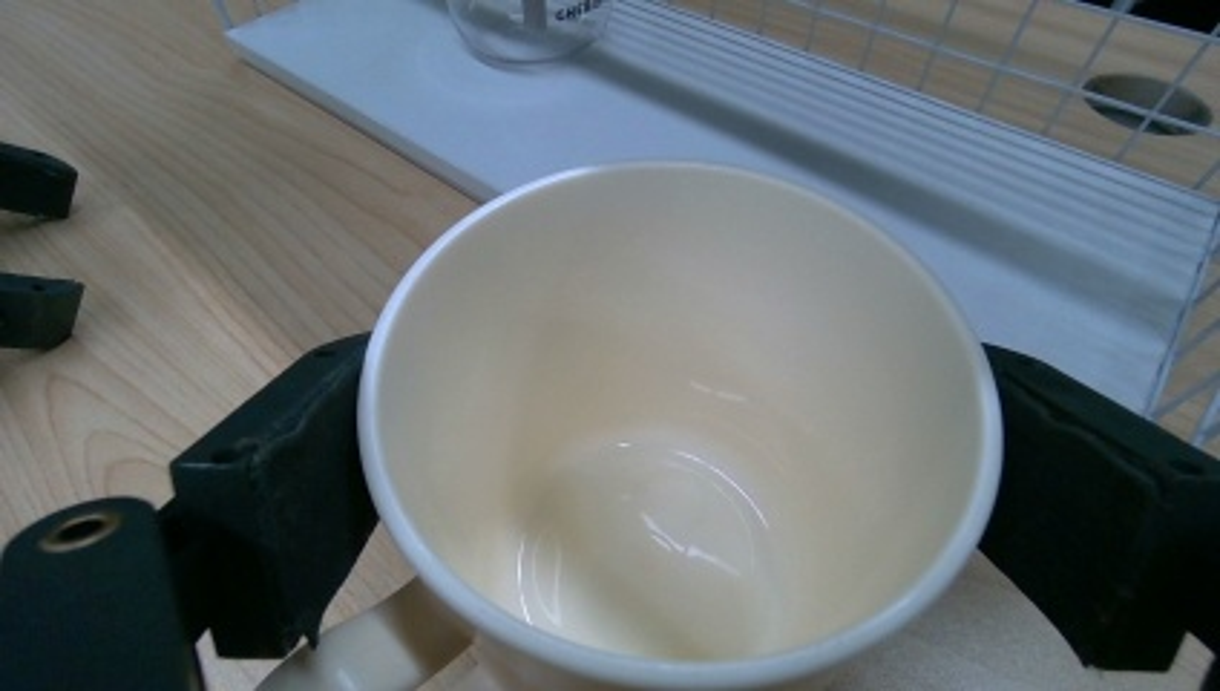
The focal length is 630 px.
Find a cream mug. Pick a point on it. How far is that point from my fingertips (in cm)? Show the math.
Where the fingertips would meet: at (658, 393), depth ≈ 11.2 cm
Cream mug: at (677, 433), depth ≈ 14.2 cm
Ahead = object depth - fingertip depth = 14.2 - 11.2 = 3.0 cm
Right of the fingertips ≈ 0.7 cm
Down from the fingertips ≈ 1.1 cm
Straight-line distance = sqrt(ahead^2 + right^2 + down^2) = sqrt(3.0^2 + 0.7^2 + 1.1^2) = 3.3 cm
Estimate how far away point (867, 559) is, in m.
0.093
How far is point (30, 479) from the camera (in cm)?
17.5
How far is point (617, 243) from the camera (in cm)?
11.3
